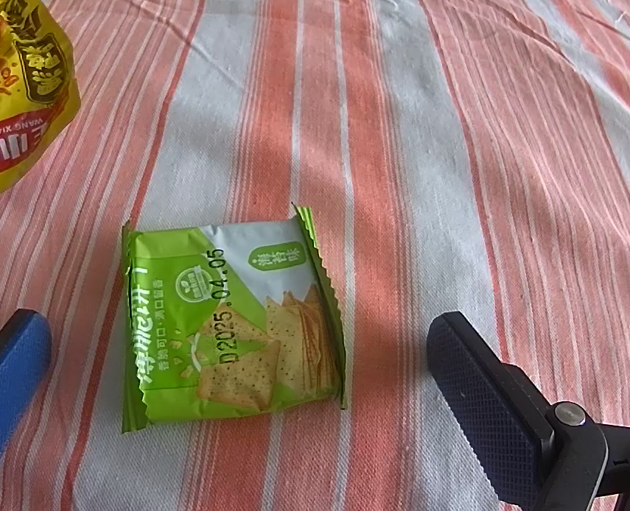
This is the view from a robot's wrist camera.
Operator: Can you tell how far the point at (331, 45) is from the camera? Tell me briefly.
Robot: Close to 7.0 inches.
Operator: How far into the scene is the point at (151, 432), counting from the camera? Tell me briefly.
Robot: It's 4.0 inches away.
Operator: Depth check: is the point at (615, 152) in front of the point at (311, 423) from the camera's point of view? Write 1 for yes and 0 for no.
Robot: 0
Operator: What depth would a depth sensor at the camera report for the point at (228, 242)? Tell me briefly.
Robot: I'd say 4.7 inches.
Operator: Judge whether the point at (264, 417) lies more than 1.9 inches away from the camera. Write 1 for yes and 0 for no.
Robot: 1
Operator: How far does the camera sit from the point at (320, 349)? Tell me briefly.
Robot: Around 4.3 inches.
